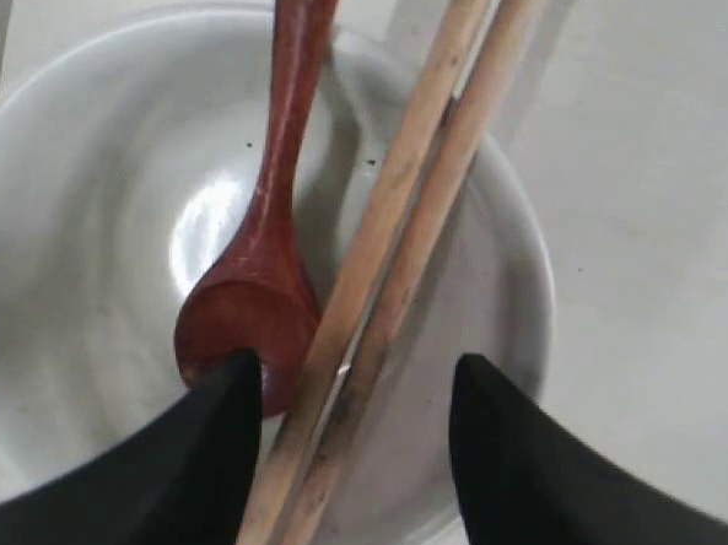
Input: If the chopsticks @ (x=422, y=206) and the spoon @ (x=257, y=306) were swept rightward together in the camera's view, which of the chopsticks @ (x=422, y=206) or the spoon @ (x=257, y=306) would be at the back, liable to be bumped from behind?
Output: the spoon
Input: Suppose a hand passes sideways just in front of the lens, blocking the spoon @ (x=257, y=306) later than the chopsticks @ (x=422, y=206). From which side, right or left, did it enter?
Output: right
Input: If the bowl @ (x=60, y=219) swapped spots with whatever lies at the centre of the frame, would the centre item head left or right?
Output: left
